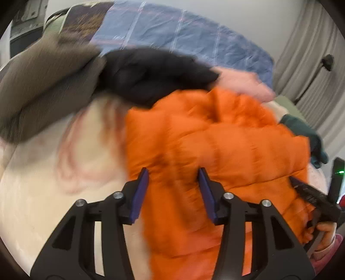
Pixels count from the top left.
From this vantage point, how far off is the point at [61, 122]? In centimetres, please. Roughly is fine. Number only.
17
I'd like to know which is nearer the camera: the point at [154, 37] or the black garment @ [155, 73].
black garment @ [155, 73]
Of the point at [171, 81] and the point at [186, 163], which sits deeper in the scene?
point at [171, 81]
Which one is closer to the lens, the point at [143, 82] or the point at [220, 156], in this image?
point at [220, 156]
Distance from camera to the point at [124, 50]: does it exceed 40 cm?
No
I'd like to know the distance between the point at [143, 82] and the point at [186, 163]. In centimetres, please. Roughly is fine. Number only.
14
